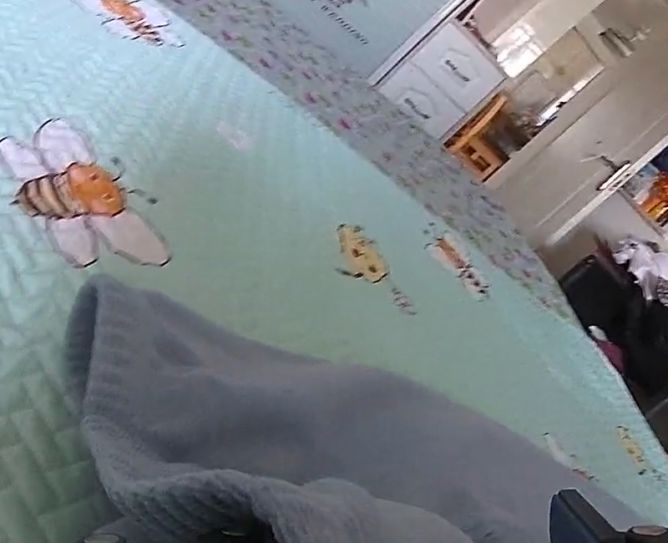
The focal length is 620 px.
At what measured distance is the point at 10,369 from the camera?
0.248m

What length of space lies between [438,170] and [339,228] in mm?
785

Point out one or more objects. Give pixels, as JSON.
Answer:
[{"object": "grey-blue knit garment", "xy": [313, 445]}]

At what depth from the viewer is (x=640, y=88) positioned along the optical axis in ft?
9.942

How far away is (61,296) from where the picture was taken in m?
0.306

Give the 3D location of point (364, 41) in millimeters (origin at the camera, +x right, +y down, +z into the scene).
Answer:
(96, -949, 2451)

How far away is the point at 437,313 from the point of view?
2.256 ft

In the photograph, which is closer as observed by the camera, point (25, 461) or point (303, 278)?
point (25, 461)

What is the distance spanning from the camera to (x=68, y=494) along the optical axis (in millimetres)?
224

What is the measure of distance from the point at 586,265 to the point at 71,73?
1.902 metres

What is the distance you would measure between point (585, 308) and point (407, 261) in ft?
5.054

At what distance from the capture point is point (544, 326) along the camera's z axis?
40.71 inches

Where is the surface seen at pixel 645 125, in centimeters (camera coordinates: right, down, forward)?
(152.5, -78.0, 281.1)

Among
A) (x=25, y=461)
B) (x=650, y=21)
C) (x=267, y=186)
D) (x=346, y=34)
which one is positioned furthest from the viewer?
(x=650, y=21)

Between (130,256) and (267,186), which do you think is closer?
(130,256)

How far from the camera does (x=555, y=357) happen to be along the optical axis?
92.8 centimetres

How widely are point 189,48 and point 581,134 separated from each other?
2.953 metres

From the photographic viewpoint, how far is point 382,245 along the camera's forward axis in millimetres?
721
